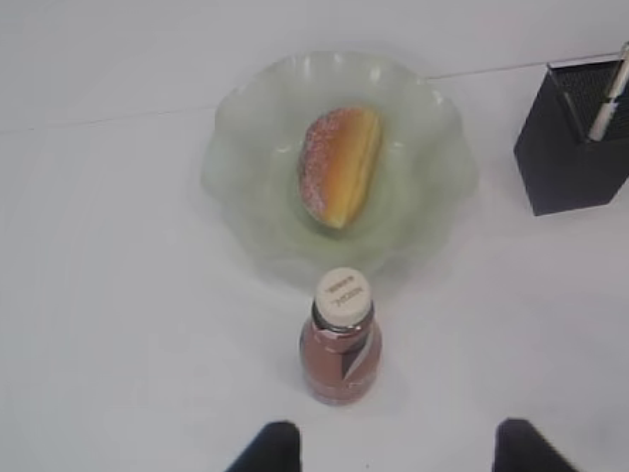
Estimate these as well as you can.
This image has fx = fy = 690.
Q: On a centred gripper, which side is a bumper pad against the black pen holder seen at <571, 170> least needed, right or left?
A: Left.
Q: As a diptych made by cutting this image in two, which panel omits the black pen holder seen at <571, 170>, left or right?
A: Left.
